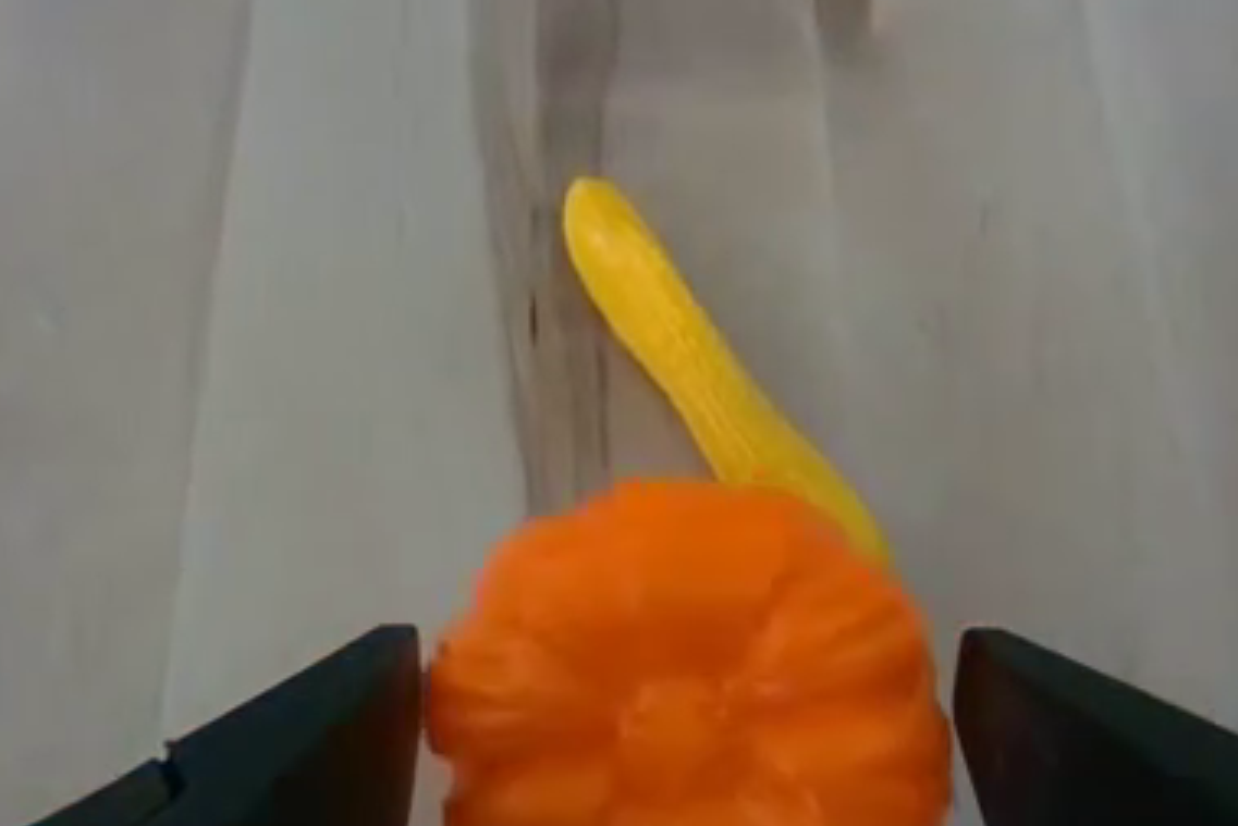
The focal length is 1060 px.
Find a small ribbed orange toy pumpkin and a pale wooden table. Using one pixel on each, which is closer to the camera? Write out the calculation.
Small ribbed orange toy pumpkin: at (684, 746), depth ~ 9.5 cm
Pale wooden table: at (34, 380), depth ~ 14.1 cm
Depths: 9.5 < 14.1
Closer to the camera: small ribbed orange toy pumpkin
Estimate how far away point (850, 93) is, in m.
0.16
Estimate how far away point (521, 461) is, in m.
0.14
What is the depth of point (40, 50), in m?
0.16
